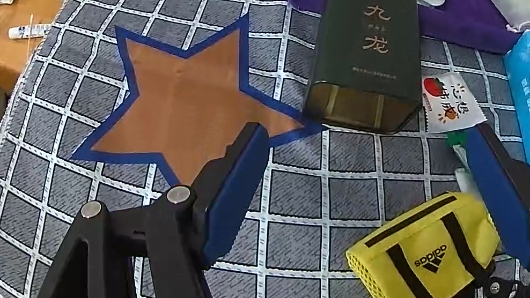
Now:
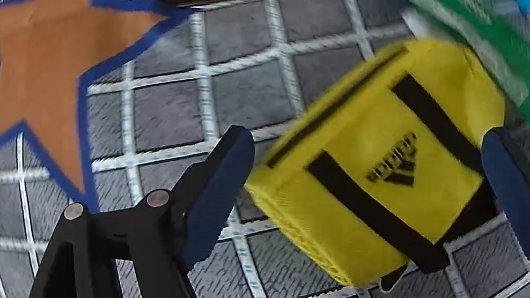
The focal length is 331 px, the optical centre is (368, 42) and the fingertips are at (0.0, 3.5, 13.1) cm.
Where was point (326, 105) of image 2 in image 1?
[405, 218]
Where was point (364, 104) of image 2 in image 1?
[426, 223]
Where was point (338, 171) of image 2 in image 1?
[401, 256]
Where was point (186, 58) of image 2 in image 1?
[314, 161]
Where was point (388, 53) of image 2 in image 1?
[444, 198]
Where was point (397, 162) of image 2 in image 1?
[432, 258]
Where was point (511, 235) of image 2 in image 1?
out of view
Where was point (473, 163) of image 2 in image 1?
[470, 270]
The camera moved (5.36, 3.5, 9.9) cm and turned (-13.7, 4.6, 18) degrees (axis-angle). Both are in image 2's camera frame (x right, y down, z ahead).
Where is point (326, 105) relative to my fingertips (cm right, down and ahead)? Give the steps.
Match in image 1: (405, 218)
Lens distortion: too large to triangulate
Depth by eye: about 13.1 cm
Right of the camera = (x - centre x) * depth / focal length = (326 - 368) * 13.1 / 331 = -1.7 cm
Down from the camera = (y - centre y) * depth / focal length = (105 - 42) * 13.1 / 331 = 2.5 cm
Offset = (right, down, depth) - fingertips = (-1.7, 2.5, 13.1) - (0.0, 3.5, 13.1) = (-1.7, -1.0, 0.0) cm
Would closing now pinch that exact spot? yes
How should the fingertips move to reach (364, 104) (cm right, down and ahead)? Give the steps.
Match in image 1: (426, 223)
Lens distortion: too large to triangulate
Depth by eye: about 13.1 cm
Right of the camera = (x - centre x) * depth / focal length = (364 - 368) * 13.1 / 331 = -0.2 cm
Down from the camera = (y - centre y) * depth / focal length = (104 - 42) * 13.1 / 331 = 2.5 cm
Offset = (right, down, depth) - fingertips = (-0.2, 2.5, 13.1) - (0.0, 3.5, 13.1) = (-0.2, -1.0, 0.0) cm
Would closing now pinch that exact spot? yes
